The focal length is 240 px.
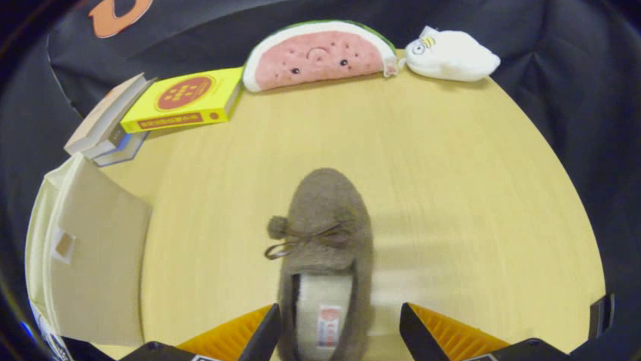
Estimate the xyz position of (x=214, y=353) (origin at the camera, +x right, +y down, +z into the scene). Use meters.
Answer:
(-0.051, 0.084, 0.072)

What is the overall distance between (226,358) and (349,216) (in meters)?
0.15

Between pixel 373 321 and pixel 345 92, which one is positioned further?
pixel 345 92

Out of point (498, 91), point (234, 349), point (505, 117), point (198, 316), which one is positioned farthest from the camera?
point (498, 91)

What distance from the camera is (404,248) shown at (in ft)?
0.79

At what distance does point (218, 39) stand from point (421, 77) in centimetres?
61.7

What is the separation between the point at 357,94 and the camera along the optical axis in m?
0.44

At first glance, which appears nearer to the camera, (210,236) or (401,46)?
(210,236)

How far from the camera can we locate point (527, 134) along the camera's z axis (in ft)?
1.10

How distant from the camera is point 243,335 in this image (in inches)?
3.71

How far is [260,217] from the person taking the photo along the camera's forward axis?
0.29 m

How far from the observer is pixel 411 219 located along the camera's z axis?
0.860 feet

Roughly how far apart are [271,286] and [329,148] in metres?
0.23

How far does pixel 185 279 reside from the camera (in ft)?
0.81

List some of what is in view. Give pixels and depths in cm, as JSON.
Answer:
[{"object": "brown shoe", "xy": [325, 227], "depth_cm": 19.0}, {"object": "wooden table", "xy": [461, 174], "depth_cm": 29.7}, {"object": "watermelon plush", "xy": [317, 55], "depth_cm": 39.6}]

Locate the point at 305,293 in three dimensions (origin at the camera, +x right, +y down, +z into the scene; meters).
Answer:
(-0.016, 0.111, 0.190)

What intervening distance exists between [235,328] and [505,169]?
399mm

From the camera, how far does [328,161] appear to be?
0.33m
